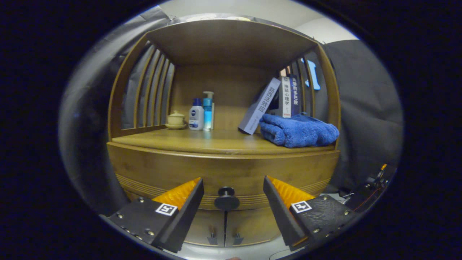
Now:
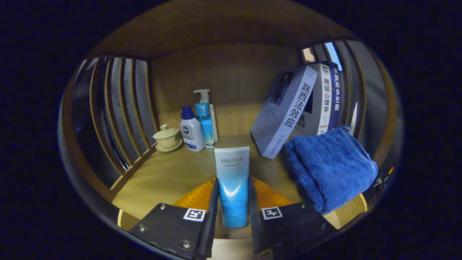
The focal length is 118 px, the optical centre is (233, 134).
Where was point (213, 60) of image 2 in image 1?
[219, 75]
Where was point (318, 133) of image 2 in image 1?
[283, 117]
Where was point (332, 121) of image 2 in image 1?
[293, 111]
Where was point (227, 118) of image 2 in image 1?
[222, 116]
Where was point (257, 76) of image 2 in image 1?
[246, 89]
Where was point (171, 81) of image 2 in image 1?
[189, 84]
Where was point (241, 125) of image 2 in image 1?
[231, 121]
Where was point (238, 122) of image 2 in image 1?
[229, 119]
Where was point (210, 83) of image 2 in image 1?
[215, 89]
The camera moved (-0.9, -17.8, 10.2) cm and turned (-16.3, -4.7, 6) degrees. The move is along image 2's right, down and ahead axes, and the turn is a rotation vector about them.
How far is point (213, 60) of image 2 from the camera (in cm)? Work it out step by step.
Match in image 1: (219, 75)
Lens distortion: too large to triangulate
Estimated depth ≈ 28.4 cm
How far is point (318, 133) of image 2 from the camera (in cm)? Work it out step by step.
Match in image 1: (283, 117)
Lens distortion: too large to triangulate
Estimated depth ≈ 22.1 cm
